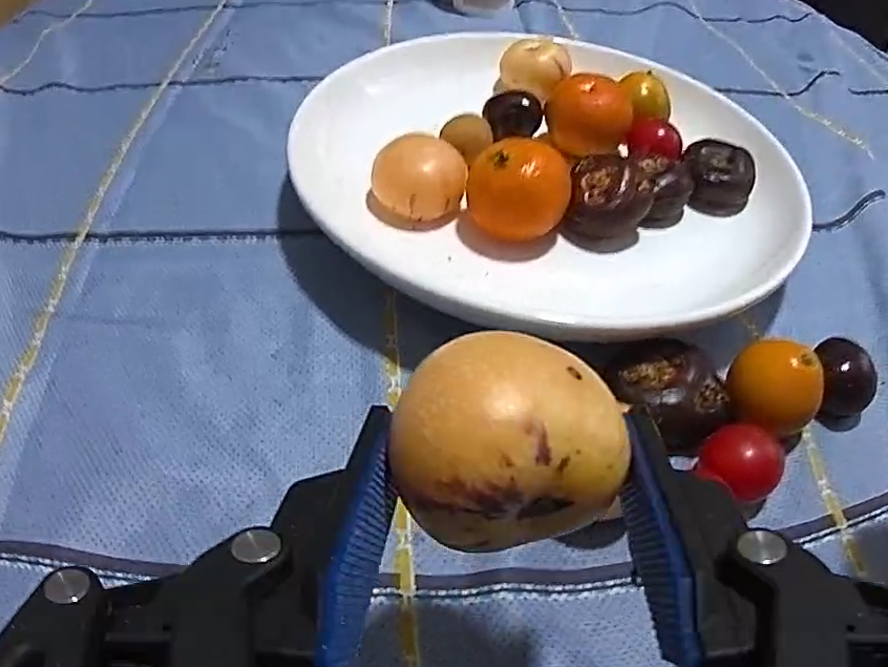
How wide does the yellow speckled fruit at (506, 447) measure?
Answer: 39 mm
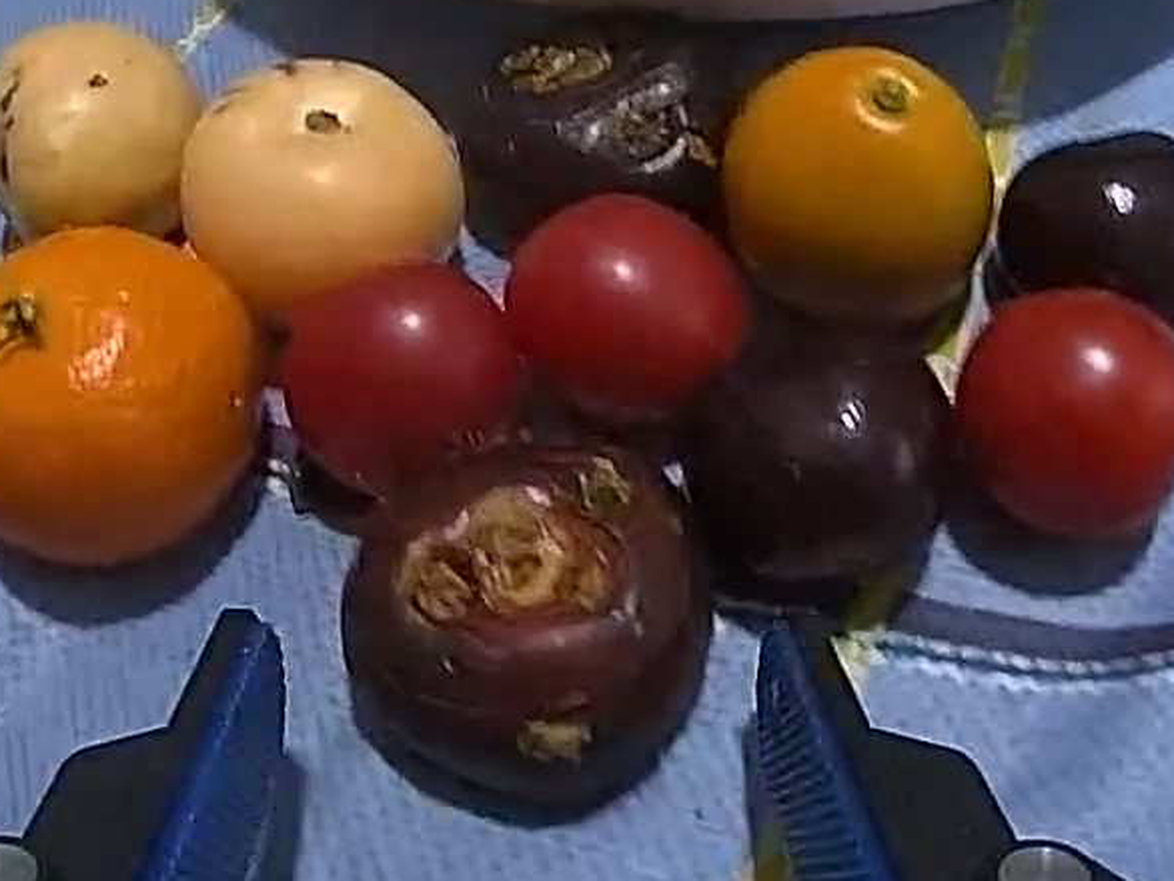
How wide does the dark brown fruit at (521, 605) measure?
Answer: 39 mm
